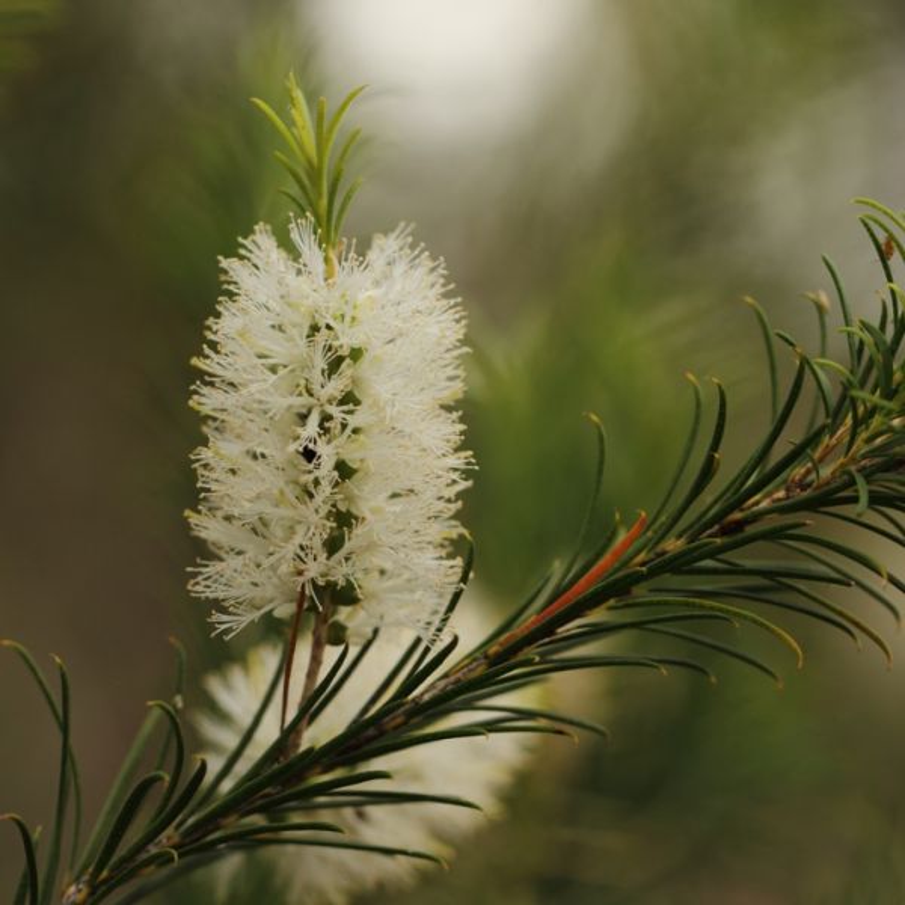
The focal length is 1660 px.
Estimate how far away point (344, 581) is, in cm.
17.0
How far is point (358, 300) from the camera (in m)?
0.168
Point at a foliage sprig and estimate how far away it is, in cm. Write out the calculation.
Position in the image: (317, 160)
Opposite edges: (293, 76), (334, 266)
Apparent size = √((334 - 293)² + (266 - 76)²) = 194 px
Real size ≈ 1.9 cm
Depth = focal length · real size / apparent size = 1660 · 1.9 / 194 = 16.3 cm
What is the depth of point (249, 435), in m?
0.169
